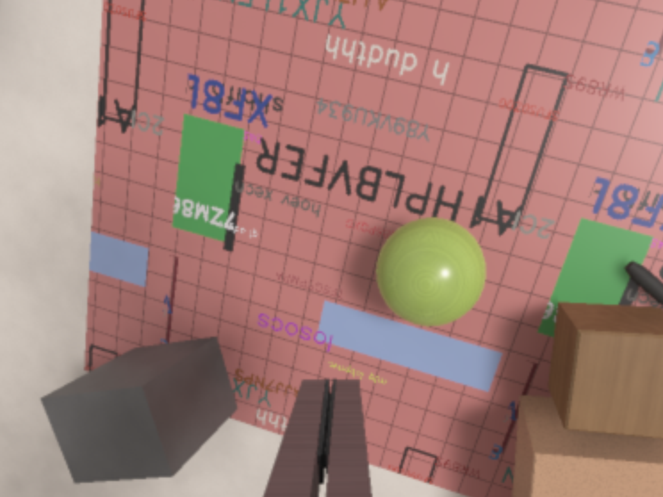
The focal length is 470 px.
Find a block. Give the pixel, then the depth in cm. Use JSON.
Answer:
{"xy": [621, 369], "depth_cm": 20.4}

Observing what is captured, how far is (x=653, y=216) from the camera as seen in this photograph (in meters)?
0.238

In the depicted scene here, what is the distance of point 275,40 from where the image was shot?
0.279 m

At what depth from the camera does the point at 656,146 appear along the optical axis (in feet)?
0.765

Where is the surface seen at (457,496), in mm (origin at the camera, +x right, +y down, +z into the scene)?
(85, 166, 292)

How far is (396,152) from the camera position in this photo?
10.61 inches

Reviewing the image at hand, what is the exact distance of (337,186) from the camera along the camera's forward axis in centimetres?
28.1

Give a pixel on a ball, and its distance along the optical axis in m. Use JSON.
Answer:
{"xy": [430, 271], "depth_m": 0.218}

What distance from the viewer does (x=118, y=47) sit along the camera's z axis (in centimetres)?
30.5

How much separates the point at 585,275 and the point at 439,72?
135 mm

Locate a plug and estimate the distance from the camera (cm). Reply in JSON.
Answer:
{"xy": [654, 287], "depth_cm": 23.3}

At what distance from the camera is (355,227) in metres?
0.282

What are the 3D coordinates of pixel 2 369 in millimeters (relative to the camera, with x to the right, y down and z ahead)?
(-247, 94, 376)

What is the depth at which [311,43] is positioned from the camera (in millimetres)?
274
